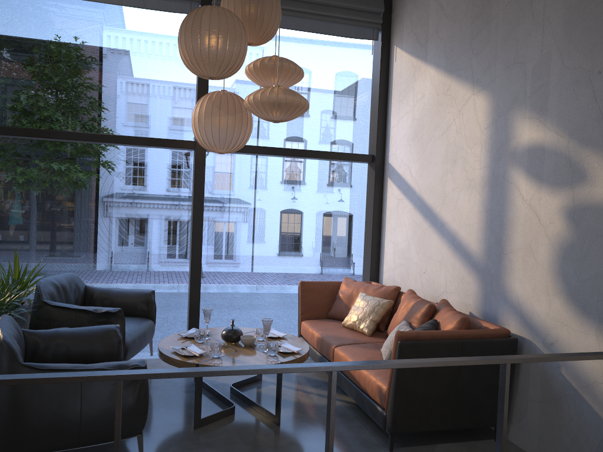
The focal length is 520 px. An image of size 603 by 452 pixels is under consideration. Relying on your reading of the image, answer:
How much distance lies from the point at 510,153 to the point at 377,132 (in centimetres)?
203

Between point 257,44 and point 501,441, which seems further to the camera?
point 257,44

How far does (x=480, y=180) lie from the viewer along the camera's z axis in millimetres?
3778

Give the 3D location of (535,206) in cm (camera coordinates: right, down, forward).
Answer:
(145, -12, 323)

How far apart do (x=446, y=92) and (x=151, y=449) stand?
11.1ft

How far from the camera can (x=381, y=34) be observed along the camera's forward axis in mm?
5325

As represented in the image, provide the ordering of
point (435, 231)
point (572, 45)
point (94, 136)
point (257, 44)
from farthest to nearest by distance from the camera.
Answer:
point (94, 136) → point (435, 231) → point (257, 44) → point (572, 45)

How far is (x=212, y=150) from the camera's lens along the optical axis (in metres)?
3.98

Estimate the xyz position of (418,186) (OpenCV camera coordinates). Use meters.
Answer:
(1.05, -0.35, 4.66)

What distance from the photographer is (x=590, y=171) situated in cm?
283

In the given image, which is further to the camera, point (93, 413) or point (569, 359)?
point (93, 413)

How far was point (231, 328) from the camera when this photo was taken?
3848mm

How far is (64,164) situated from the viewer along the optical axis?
474cm

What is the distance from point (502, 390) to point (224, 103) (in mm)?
2688

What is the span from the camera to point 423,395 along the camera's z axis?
10.2 ft

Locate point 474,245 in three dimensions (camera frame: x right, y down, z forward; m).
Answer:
(1.27, 0.14, 3.82)

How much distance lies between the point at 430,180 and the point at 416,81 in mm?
988

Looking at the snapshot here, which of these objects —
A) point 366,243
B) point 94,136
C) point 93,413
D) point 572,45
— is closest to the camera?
point 93,413

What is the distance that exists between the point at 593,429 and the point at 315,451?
1521mm

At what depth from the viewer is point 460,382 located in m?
3.18

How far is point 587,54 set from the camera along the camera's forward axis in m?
2.87

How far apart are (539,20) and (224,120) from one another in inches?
85.8

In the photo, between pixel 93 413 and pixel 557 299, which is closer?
pixel 93 413
